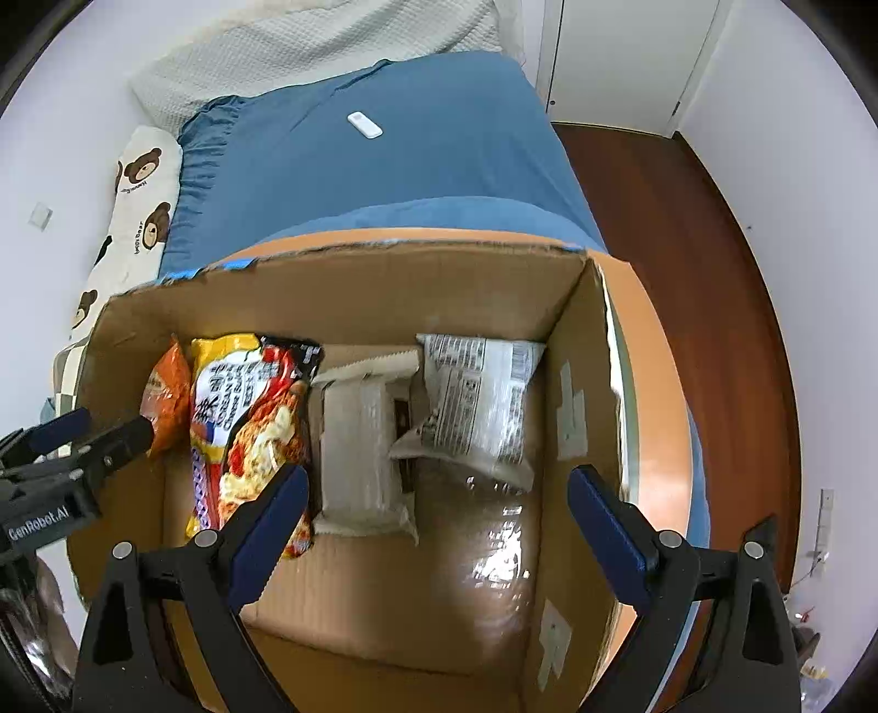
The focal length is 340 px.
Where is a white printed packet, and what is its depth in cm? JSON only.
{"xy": [477, 379], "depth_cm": 18.3}
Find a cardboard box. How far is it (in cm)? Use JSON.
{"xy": [367, 293], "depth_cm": 16.3}
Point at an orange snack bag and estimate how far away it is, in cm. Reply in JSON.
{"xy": [165, 394], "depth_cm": 18.6}
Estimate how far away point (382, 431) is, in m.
0.19
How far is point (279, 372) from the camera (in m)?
0.20
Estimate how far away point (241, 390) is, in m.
0.20
